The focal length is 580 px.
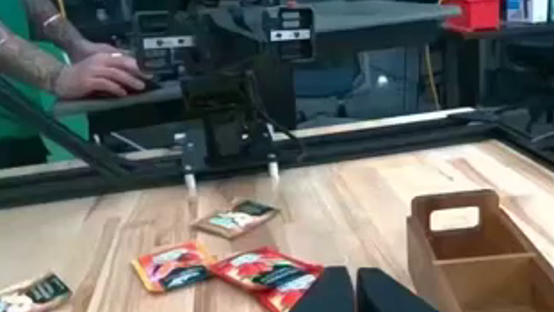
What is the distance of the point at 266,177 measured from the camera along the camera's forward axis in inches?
29.02

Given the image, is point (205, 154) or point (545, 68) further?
point (545, 68)

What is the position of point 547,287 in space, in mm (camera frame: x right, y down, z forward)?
(174, 85, 358)

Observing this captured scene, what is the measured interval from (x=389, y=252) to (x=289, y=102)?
622mm

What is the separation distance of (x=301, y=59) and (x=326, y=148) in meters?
0.213

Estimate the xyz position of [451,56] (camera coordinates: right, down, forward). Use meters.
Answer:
(0.785, -0.446, 2.585)

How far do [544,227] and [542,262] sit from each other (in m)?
0.165

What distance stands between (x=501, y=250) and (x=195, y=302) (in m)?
0.246

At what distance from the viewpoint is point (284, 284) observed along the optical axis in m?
0.463

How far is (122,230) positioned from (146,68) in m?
0.182

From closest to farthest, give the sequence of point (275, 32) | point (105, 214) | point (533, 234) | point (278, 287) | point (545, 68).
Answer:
point (278, 287) < point (533, 234) < point (275, 32) < point (105, 214) < point (545, 68)

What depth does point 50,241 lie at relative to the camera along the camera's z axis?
61.8 centimetres

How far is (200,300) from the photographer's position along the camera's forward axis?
18.46 inches

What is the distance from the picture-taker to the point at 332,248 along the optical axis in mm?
530

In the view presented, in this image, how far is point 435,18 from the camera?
1.139m

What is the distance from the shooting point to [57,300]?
486 millimetres

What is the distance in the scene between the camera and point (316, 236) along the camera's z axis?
55.9cm

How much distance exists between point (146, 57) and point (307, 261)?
238mm

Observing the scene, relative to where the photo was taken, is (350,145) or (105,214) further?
(350,145)

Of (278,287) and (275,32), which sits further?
(275,32)

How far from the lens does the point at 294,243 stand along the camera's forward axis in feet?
1.794

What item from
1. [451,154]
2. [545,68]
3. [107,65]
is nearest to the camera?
[451,154]

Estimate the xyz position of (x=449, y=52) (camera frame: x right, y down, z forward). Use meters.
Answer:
(0.778, -0.462, 2.590)
